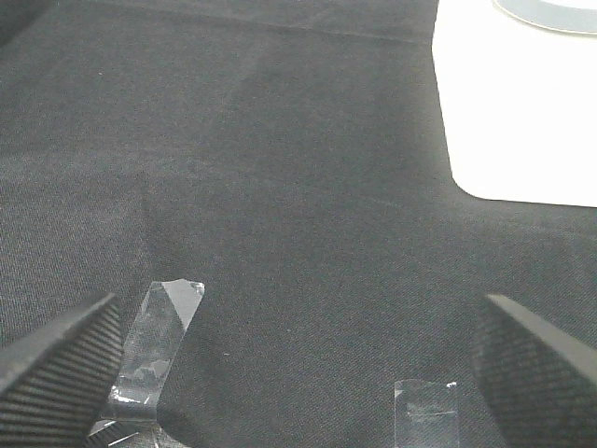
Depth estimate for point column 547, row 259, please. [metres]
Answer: 0.423 meters
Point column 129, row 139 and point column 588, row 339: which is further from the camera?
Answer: Point column 129, row 139
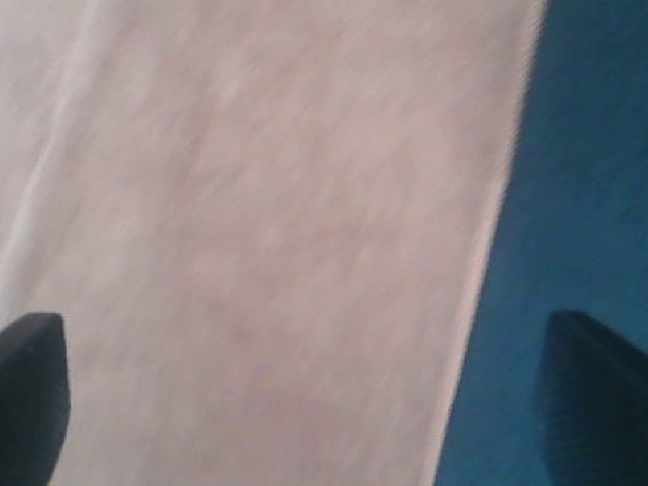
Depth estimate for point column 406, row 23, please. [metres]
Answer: 0.277 meters
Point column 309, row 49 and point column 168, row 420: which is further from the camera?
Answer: Point column 168, row 420
